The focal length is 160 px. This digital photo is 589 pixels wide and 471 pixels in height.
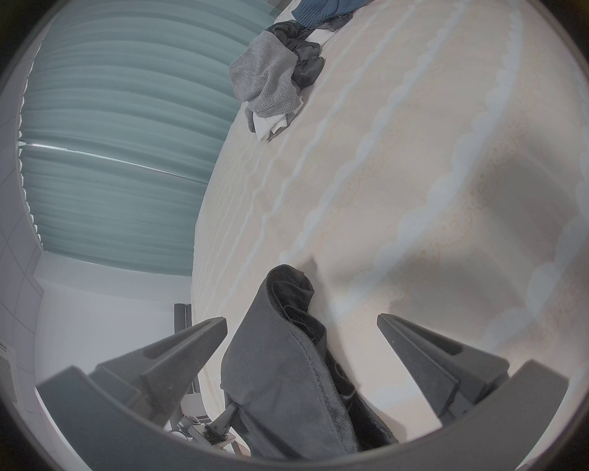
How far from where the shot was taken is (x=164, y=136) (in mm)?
1010

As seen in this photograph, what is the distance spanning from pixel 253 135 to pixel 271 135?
0.162 metres

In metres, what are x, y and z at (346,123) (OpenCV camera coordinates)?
(0.053, -0.114, 0.145)

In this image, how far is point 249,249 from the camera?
0.278 m

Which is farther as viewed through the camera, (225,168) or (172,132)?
(172,132)

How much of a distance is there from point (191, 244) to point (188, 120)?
4.795ft

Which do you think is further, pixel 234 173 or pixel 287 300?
pixel 234 173

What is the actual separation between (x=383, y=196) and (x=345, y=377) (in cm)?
14.1

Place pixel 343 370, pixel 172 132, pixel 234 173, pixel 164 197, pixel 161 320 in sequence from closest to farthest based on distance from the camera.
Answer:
pixel 343 370 < pixel 234 173 < pixel 172 132 < pixel 164 197 < pixel 161 320

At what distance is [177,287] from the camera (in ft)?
6.902

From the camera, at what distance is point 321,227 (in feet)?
0.500

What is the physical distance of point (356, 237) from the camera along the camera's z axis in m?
0.121

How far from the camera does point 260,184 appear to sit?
0.934 feet

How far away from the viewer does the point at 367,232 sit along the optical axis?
0.115 m

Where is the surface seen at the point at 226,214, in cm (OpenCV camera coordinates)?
(-19.3, -5.8, 45.2)

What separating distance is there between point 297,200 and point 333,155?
0.064 meters

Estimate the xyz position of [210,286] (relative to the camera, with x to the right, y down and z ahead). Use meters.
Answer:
(-0.282, 0.171, 0.508)

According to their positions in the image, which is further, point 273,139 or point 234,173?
point 234,173

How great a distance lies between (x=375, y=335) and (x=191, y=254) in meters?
2.465

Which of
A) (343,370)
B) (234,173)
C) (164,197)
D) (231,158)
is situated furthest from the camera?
(164,197)

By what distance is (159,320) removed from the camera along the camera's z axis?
1.711 m

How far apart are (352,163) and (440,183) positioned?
0.249 feet

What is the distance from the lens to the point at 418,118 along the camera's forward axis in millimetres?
88
